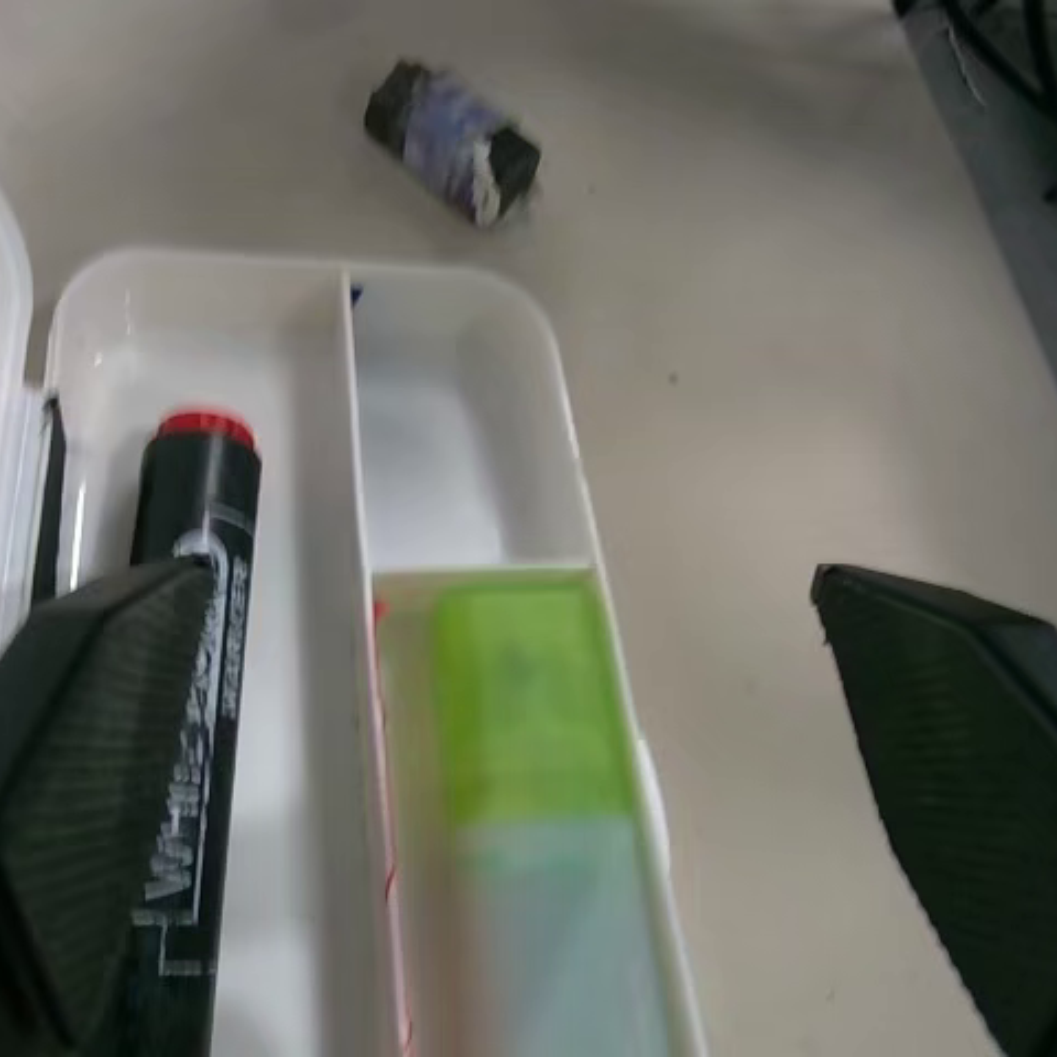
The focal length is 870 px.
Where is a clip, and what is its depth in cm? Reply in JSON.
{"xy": [452, 144], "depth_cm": 18.7}
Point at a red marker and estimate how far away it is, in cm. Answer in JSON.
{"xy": [201, 487], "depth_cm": 13.6}
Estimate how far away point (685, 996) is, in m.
0.120
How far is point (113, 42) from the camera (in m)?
0.192
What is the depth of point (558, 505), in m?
0.158
